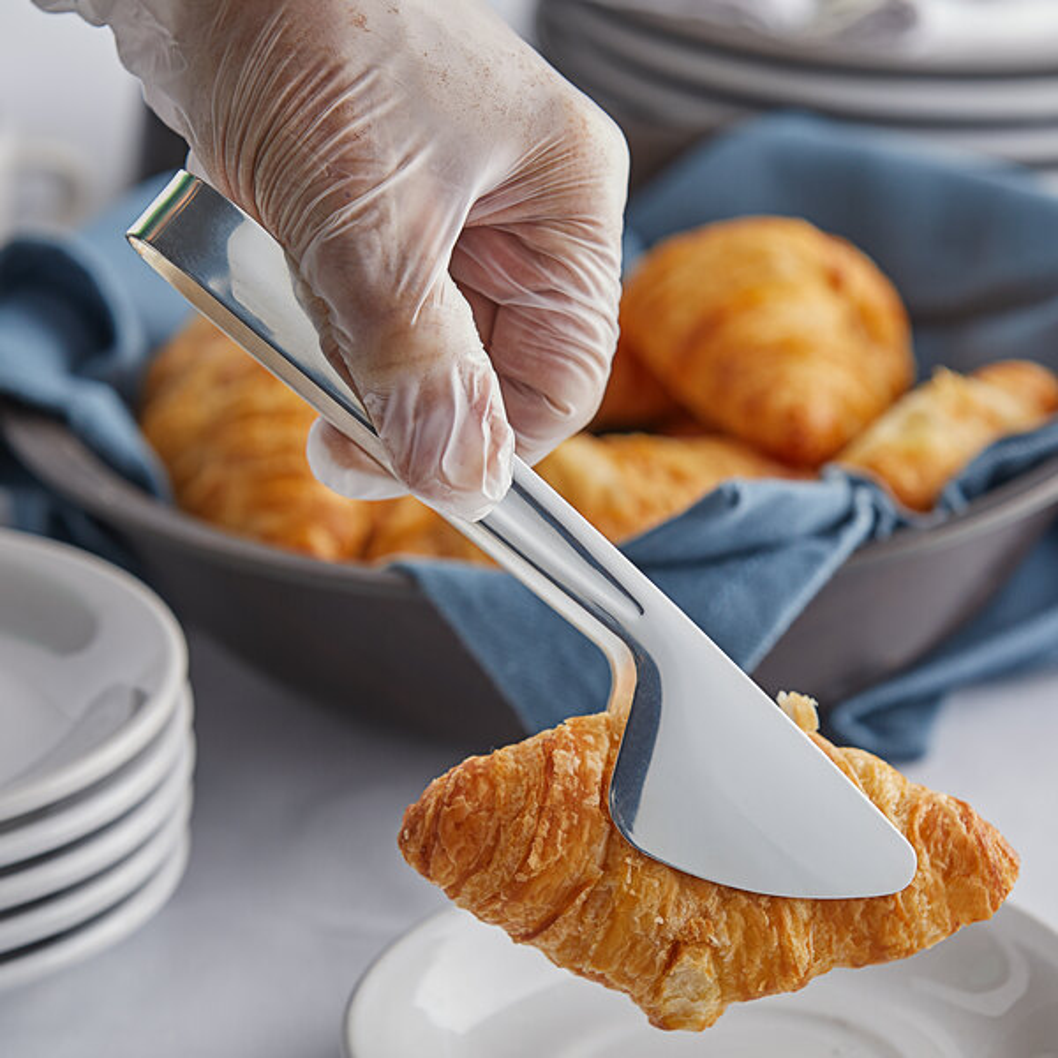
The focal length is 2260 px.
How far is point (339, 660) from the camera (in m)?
0.591
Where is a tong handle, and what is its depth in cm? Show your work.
Pixel: (297, 358)
Edge pixels: (149, 210), (630, 628)
Apparent size = √((630 - 149)² + (628 - 210)²) = 637 px
True size ≈ 12.7 cm
Depth = focal length · true size / apparent size = 2260 · 12.7 / 637 = 45.1 cm
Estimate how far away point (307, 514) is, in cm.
66.0
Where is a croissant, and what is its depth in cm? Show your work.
Pixel: (669, 914)
Edge pixels: (399, 840), (991, 914)
Apparent size = √((991 - 399)² + (914 - 840)²) = 597 px
True size ≈ 11.9 cm
Depth = focal length · true size / apparent size = 2260 · 11.9 / 597 = 45.0 cm
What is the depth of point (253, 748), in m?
0.638
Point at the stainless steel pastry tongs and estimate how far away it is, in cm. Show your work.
Pixel: (658, 655)
Edge pixels: (161, 194), (886, 893)
Apparent size = √((886 - 161)² + (893 - 194)²) = 1007 px
True size ≈ 20.0 cm
Depth = focal length · true size / apparent size = 2260 · 20.0 / 1007 = 44.9 cm
